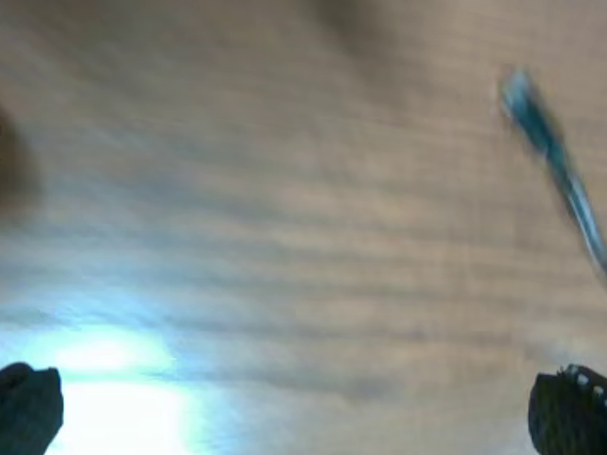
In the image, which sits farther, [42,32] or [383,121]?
[383,121]

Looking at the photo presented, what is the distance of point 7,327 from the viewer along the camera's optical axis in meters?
0.123

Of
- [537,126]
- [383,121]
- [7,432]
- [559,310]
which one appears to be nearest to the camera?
[7,432]

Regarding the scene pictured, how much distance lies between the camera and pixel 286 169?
0.464 feet

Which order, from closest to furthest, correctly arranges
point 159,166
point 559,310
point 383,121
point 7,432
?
point 7,432, point 159,166, point 383,121, point 559,310

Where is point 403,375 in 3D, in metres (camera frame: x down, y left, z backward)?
(0.050, -0.034, -0.185)

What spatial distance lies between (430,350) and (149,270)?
102 millimetres

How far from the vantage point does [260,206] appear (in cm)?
14.1

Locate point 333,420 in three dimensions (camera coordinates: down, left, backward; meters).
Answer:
(0.062, -0.010, -0.178)

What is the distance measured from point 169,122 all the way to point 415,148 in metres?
0.071

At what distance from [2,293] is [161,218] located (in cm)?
3.8

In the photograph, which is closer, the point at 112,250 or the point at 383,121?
the point at 112,250

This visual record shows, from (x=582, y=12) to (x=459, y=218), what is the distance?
0.248 feet

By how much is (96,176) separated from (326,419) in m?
0.106

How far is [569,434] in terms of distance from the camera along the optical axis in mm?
96

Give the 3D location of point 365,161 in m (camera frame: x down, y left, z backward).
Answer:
(-0.018, -0.017, -0.151)

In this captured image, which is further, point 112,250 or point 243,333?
point 243,333

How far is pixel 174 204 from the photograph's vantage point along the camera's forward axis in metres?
0.131

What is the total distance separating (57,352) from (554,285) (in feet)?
0.560

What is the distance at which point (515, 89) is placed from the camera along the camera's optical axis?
166 mm

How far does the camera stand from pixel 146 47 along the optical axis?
0.383 feet

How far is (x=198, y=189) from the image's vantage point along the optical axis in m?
0.133

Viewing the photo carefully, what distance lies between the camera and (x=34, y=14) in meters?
0.106
